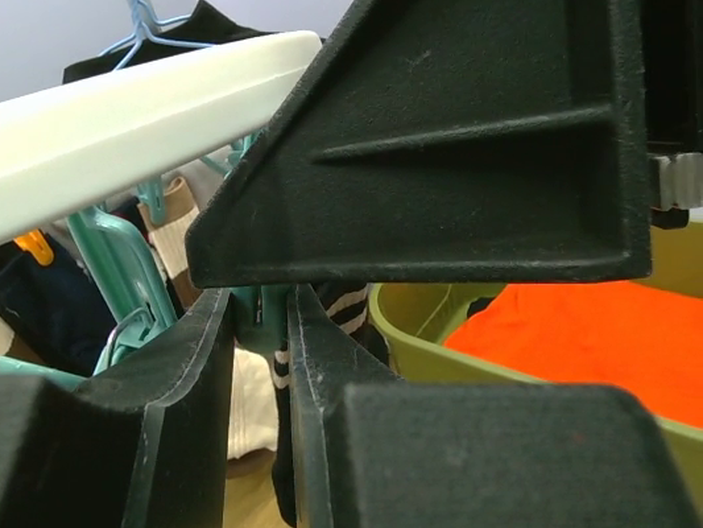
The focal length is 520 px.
- Determine whether the teal clip at (256,302) is within 4.6 centimetres of the end-effector fingertips.
- Yes.
